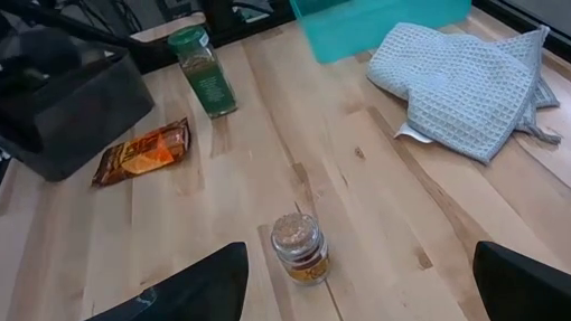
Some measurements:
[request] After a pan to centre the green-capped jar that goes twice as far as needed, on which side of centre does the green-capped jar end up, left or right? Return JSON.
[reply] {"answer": "right"}
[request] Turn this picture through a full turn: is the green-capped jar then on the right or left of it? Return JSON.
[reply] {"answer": "left"}
